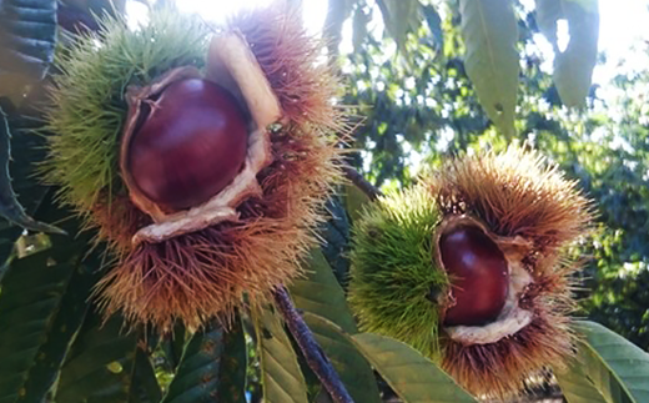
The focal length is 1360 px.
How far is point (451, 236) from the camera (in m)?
0.423
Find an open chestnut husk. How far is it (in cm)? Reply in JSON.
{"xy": [196, 157], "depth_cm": 34.6}
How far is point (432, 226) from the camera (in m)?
0.418
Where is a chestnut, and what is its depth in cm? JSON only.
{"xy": [187, 144], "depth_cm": 34.5}
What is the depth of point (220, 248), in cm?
34.7
